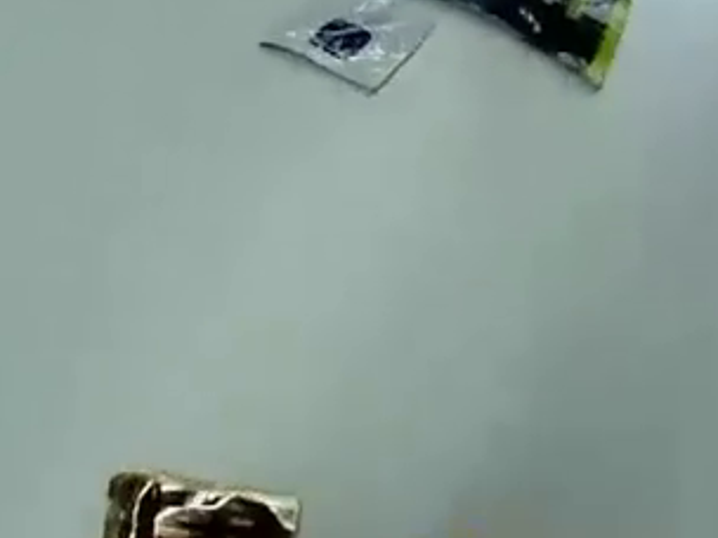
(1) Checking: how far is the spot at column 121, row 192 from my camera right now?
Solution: 18.2 centimetres
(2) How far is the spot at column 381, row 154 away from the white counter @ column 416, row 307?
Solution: 6.2 centimetres
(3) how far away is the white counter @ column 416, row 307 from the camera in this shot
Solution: 16.8 centimetres
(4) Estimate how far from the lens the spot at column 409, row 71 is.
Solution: 20.9 centimetres
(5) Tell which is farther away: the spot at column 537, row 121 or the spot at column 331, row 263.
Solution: the spot at column 537, row 121
